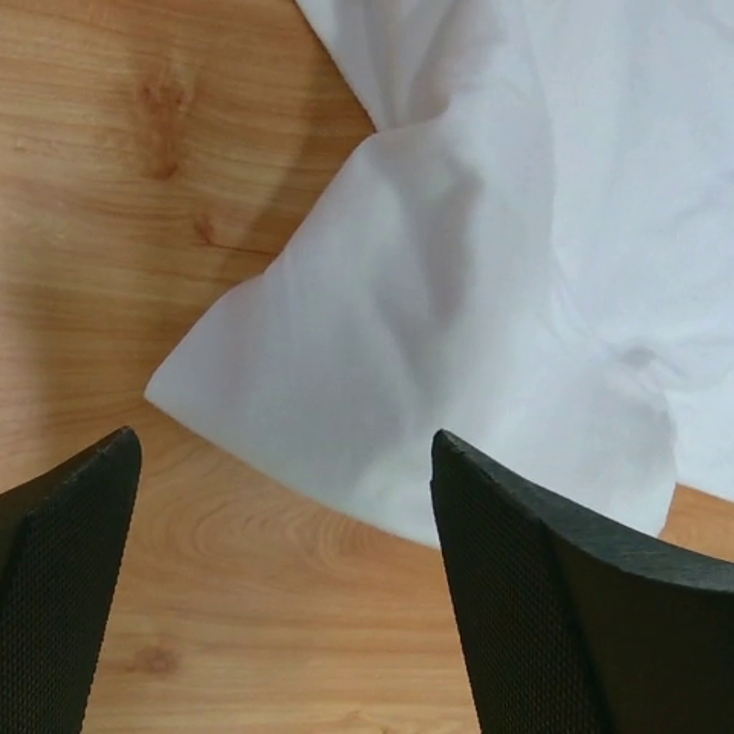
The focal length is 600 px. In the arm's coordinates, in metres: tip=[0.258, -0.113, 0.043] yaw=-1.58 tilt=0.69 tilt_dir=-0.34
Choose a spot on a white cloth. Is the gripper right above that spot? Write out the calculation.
White cloth: pixel (401, 328)
Going straight down, the gripper lands at: (259, 422)
Error right in the picture ≈ 0.042 m
Error up in the picture ≈ 0.027 m
Picture right, in the arm's axes = (cos(yaw), sin(yaw)) = (cos(-1.58), sin(-1.58)) = (-0.009, -1.000)
Picture up, in the arm's axes = (-sin(yaw), cos(yaw)) = (1.000, -0.009)
Move = error right · picture right + error up · picture up = 0.042 · (-0.009, -1.000) + 0.027 · (1.000, -0.009) = (0.027, -0.042) m
Target = tip + move = (0.258, -0.113) + (0.027, -0.042) = (0.285, -0.155) m
Distance to move = √(0.027² + (-0.042)²) = 0.050 m
Lined up (within 0.02 m)? 0.050 ≥ 0.02, so no
